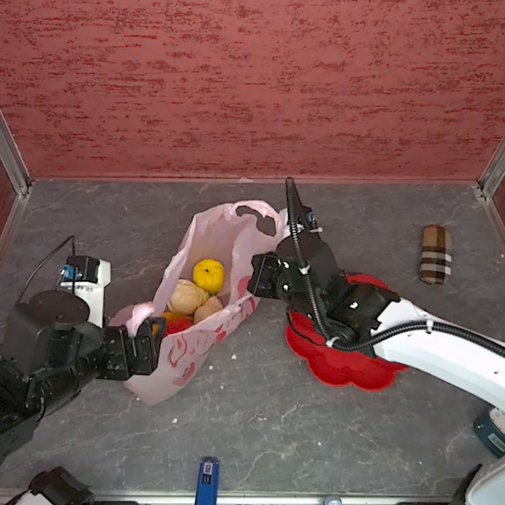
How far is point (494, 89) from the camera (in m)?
1.072
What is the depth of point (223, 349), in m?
0.948
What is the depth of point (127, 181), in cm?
124.0
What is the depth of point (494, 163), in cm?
121.0
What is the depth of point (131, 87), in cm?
105.7
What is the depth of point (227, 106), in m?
1.094
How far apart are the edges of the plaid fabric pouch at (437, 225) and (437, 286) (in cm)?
15.6
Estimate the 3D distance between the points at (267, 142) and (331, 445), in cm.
67.7
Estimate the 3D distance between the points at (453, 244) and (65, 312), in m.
0.909
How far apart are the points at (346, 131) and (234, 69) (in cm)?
31.2
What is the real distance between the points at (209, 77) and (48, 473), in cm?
77.9
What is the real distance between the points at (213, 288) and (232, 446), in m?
0.297
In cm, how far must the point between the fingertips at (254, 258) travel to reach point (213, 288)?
19.1
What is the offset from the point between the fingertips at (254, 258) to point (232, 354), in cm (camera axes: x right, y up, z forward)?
-3.8, -19.0, 11.1
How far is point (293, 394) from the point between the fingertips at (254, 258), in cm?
27.2
